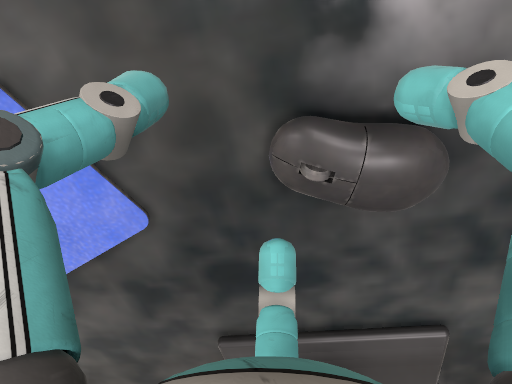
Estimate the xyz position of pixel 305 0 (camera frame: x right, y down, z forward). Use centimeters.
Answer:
(2.6, -10.1, 18.2)

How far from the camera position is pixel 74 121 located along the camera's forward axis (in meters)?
0.101

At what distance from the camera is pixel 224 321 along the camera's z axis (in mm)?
370

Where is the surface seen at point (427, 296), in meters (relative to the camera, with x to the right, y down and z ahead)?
(0.161, 0.098, 0.325)

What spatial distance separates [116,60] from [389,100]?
0.167 metres

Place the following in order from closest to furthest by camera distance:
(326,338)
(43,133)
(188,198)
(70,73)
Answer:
(43,133)
(70,73)
(188,198)
(326,338)

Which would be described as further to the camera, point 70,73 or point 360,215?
point 360,215

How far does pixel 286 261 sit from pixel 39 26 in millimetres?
193

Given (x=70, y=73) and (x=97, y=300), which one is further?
(x=97, y=300)

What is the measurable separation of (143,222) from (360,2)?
216 mm

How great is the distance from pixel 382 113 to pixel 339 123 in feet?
0.113

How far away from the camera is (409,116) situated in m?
0.136

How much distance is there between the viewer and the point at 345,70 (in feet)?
0.664

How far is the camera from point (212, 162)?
0.247 m

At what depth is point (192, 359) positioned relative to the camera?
0.425 meters

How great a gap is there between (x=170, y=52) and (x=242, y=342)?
300 millimetres

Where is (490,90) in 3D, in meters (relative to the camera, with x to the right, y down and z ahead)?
(0.070, -0.030, 0.104)

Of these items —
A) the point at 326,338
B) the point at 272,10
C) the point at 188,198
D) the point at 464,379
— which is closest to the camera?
the point at 272,10

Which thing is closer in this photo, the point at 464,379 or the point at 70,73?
the point at 70,73

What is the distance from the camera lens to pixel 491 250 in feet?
0.932

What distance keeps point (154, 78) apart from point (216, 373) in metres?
0.129

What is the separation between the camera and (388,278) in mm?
313

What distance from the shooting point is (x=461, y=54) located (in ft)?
0.635
